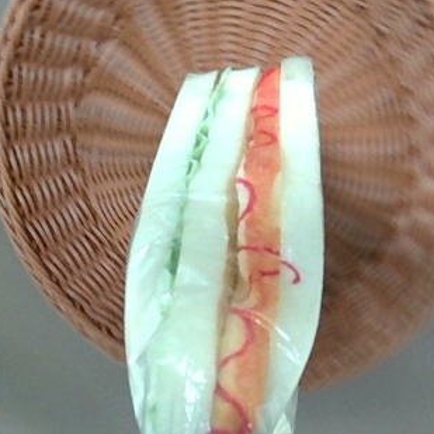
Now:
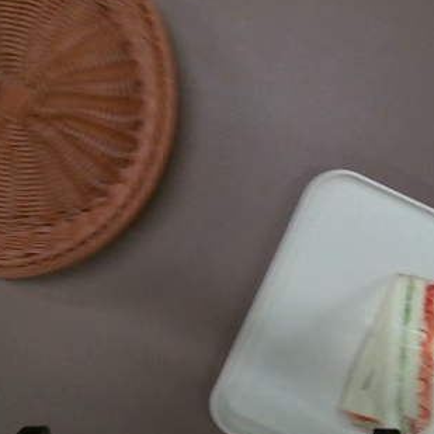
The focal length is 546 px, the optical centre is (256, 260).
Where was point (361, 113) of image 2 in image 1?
out of view
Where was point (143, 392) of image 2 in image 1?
out of view
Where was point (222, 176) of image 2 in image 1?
out of view
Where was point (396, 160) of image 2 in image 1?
out of view
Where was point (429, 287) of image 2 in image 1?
out of view
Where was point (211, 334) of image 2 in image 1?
out of view
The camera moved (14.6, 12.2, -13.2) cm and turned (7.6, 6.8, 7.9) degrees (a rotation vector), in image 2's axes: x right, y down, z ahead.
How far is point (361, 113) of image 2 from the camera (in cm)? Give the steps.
In image 1: out of view, so can't triangulate
Depth ≈ 47.2 cm
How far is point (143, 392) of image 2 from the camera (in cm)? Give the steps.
In image 1: out of view, so can't triangulate
Depth ≈ 51.9 cm
